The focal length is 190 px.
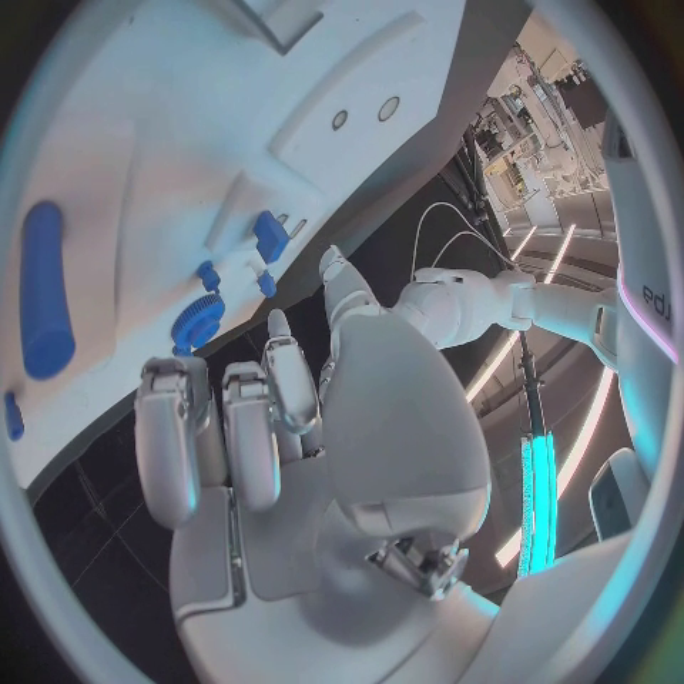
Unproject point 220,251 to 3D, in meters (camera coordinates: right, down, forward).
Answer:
(-0.083, -0.052, 0.119)

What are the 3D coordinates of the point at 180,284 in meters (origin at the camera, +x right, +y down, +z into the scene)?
(-0.116, -0.034, 0.114)

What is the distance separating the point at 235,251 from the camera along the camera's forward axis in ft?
0.477

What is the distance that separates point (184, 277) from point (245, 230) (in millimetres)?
54

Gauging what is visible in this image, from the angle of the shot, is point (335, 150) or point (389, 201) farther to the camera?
point (389, 201)

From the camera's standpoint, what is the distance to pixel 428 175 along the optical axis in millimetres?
413

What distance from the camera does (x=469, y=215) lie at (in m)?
0.521

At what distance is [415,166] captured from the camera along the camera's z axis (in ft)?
0.928

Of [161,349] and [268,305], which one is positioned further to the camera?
[268,305]

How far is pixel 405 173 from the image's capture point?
28.7 centimetres

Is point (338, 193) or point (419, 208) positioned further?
point (419, 208)

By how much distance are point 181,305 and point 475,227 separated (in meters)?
0.800

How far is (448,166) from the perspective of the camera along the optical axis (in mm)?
496

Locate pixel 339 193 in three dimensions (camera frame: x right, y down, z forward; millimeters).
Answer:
(6, -134, 192)

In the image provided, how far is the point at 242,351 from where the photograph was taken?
0.902 metres

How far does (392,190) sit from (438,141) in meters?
0.119

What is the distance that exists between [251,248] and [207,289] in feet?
0.156

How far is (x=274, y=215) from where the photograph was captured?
0.447ft

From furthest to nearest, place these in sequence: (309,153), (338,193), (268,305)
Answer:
(268,305)
(338,193)
(309,153)

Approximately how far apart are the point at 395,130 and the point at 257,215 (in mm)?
148

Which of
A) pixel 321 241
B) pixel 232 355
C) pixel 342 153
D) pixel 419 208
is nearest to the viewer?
pixel 342 153

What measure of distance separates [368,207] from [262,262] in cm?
23.9

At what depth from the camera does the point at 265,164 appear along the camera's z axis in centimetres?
9.2
